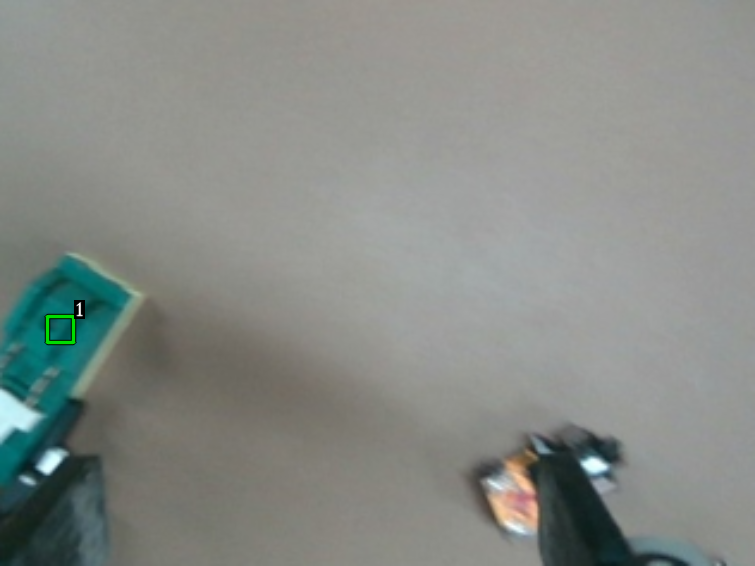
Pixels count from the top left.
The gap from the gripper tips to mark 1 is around 0.252 m.
